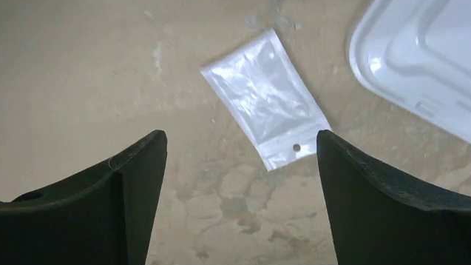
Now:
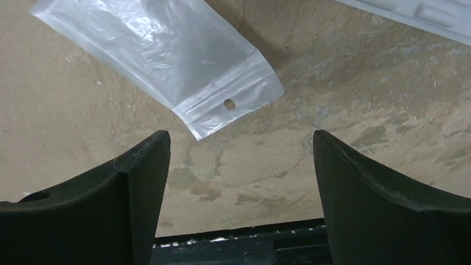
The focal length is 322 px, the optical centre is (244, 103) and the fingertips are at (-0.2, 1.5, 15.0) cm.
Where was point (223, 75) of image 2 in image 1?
[298, 127]
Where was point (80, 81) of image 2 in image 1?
[201, 118]
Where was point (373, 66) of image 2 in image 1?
[388, 137]
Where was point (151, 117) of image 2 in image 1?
[236, 151]
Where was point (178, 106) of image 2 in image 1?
[261, 145]
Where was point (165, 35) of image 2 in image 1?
[274, 96]
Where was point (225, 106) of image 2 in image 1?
[293, 148]
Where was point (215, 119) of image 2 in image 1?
[283, 157]
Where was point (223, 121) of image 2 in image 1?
[288, 159]
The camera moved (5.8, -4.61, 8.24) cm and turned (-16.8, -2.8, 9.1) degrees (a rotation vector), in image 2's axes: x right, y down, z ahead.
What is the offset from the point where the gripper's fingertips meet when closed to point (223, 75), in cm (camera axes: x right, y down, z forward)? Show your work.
Same point in image 1: (298, 127)
Lens distortion: small
Corrected for the turn = (298, 127) rotated by (16.8, 2.8, -9.1) degrees = (312, 21)
Disparity in x = 312 - 223 = 89 px
Pixels from centre = 312 - 244 = 68 px
Depth = (focal length × move right - pixels from centre × move ahead) / disparity = (322 × 5.8 - 68 × 8.24) / 89 = (1867.6 - 560.32) / 89 = 1307.28 / 89 = 14.7 cm
Right of the camera = (x - centre x) × depth / focal length = (223 - 244) × 14.7 / 322 = -1.0 cm
Down from the camera = (y - centre y) × depth / focal length = (75 - 103) × 14.7 / 322 = -1.3 cm
From the fingertips = (right, down, depth) - fingertips = (-1.0, -1.3, 14.7) - (-0.2, 1.5, 15.0) = (-0.8, -2.8, -0.3) cm
Between the fingers? no
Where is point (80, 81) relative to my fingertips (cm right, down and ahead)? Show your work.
Same point in image 1: (201, 118)
Lens distortion: small
Corrected for the turn = (201, 118) rotated by (16.8, 2.8, -9.1) degrees = (211, 28)
Disparity in x = 211 - 80 = 131 px
Pixels from centre = 211 - 244 = -33 px
Depth = (focal length × move right - pixels from centre × move ahead) / disparity = (322 × 5.8 - (-33) × 8.24) / 131 = (1867.6 - (-271.92)) / 131 = 2139.52 / 131 = 16.3 cm
Right of the camera = (x - centre x) × depth / focal length = (80 - 244) × 16.3 / 322 = -8.3 cm
Down from the camera = (y - centre y) × depth / focal length = (81 - 103) × 16.3 / 322 = -1.1 cm
From the fingertips = (right, down, depth) - fingertips = (-8.3, -1.1, 16.3) - (-0.2, 1.5, 15.0) = (-8.1, -2.6, 1.3) cm
Between the fingers? no
